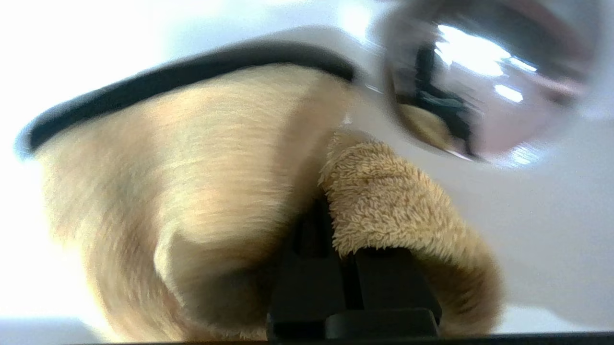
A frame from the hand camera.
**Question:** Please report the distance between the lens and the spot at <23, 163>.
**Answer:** Looks like 124 millimetres.

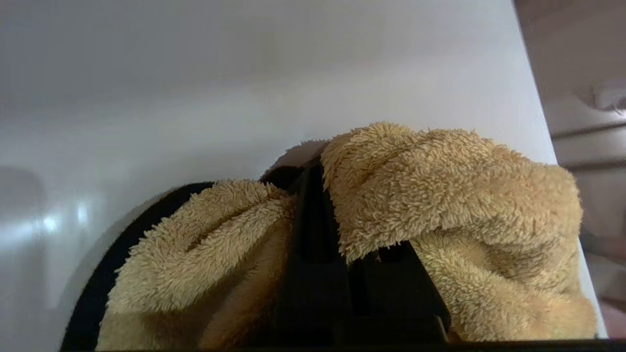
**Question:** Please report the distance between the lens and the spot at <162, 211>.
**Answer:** Looks like 115 millimetres.

